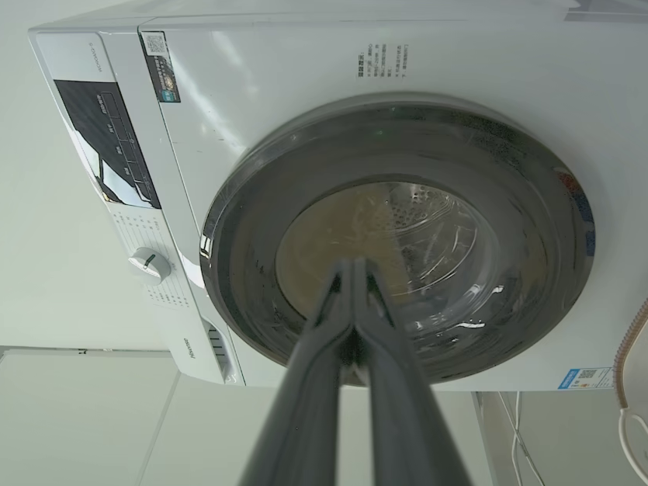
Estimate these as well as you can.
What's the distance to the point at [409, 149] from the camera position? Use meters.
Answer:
0.376 meters
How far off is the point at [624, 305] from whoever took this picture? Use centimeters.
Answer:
53.8 centimeters
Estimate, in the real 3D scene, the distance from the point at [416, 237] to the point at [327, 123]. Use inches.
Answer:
9.5 inches
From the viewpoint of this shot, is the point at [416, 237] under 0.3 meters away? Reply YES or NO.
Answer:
NO
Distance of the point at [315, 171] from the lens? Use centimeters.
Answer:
40.1 centimeters
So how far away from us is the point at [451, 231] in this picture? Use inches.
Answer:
20.7 inches
